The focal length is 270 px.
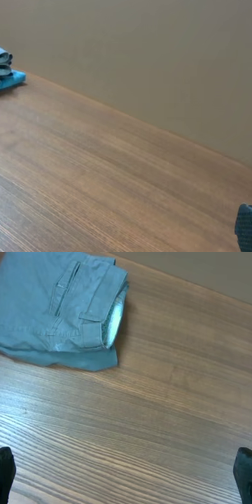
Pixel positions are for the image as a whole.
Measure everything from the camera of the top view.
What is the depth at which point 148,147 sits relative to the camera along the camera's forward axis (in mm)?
559

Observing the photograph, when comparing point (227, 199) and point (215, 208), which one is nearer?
point (215, 208)

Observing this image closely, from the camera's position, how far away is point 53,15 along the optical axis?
703mm

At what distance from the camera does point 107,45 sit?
66.2cm

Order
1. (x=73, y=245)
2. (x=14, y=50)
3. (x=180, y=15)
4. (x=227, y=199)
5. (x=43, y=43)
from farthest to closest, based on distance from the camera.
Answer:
(x=14, y=50), (x=43, y=43), (x=180, y=15), (x=227, y=199), (x=73, y=245)

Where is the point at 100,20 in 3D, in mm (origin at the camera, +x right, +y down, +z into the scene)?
(-62, -261, 649)

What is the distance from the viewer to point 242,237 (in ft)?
0.312

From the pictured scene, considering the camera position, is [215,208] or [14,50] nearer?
[215,208]

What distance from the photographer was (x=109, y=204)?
38.2cm

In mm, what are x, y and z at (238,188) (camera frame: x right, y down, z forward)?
(209, 116, 509)

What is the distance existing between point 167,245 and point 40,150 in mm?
253

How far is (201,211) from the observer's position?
42.0 cm

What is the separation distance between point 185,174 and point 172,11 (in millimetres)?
342

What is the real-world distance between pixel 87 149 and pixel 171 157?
170 millimetres

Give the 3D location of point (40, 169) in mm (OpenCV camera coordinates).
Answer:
(-132, 68, 409)

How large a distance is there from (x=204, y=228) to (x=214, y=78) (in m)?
0.322

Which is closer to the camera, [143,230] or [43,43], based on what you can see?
[143,230]

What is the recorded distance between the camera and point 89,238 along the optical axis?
321 mm

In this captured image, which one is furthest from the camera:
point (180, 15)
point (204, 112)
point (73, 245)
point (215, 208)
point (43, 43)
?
point (43, 43)

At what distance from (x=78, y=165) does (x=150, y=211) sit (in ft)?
0.455

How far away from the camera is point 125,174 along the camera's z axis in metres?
0.458

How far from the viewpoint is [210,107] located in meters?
0.601

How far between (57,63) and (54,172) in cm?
42.5
